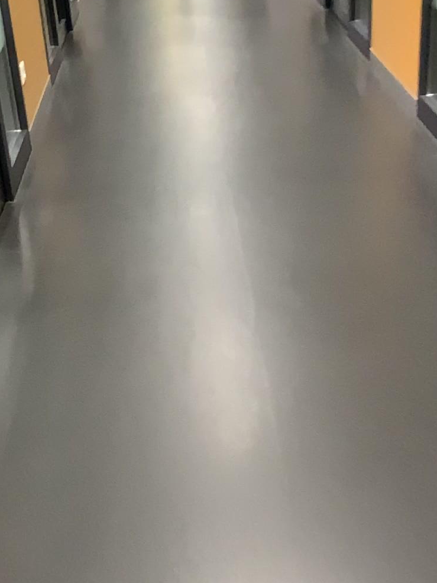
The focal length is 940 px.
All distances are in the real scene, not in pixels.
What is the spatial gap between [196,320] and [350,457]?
767 mm

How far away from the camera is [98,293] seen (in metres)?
2.99

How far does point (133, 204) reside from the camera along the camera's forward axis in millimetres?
3645

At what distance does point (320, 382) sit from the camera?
8.11 feet

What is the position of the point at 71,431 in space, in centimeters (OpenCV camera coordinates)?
(-37, 35, 234)

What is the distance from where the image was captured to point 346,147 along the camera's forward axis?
408 centimetres

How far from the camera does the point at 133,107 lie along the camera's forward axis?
478 centimetres

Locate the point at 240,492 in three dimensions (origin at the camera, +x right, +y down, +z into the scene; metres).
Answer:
(0.05, 0.45, 2.11)

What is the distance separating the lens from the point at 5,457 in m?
2.26

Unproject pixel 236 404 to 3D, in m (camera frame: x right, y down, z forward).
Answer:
(0.04, 0.29, 2.41)

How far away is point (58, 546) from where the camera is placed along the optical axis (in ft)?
6.49

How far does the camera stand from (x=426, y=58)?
4216mm

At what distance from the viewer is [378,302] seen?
2826 millimetres
